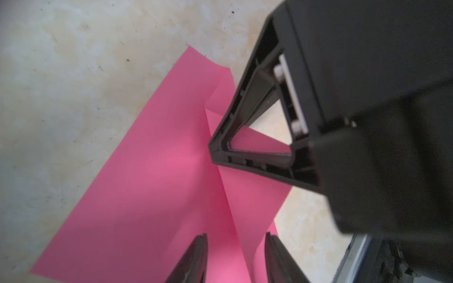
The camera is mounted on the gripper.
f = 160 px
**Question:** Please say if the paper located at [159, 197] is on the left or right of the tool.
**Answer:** My answer: left.

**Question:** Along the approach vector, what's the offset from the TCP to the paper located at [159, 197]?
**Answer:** Something like 2.8 cm.

